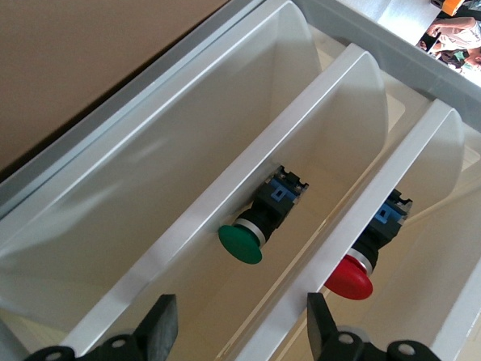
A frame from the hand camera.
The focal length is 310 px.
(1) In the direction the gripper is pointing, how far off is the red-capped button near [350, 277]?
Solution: 1.1 in
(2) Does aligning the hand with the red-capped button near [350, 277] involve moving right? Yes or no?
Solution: yes
